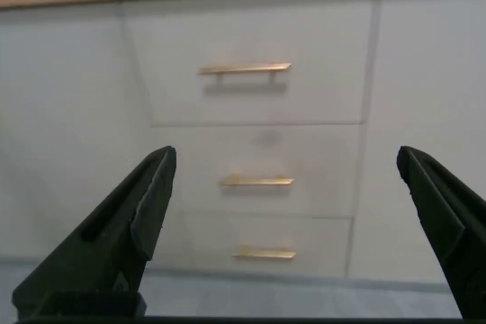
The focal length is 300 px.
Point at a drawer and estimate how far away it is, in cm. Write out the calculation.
Location: (193, 35)
Endpoints: (138, 63), (364, 60)
Apparent span = sqrt((364 - 138)**2 + (63 - 60)**2) = 226 px
Physical span ~ 38.6 cm
Distance = focal length * physical span / apparent span = 300 * 38.6 / 226 = 51.2 cm
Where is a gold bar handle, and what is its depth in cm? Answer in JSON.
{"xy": [279, 67], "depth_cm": 48.5}
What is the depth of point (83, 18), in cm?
48.7
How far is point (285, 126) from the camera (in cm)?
55.3
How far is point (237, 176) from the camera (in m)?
0.638
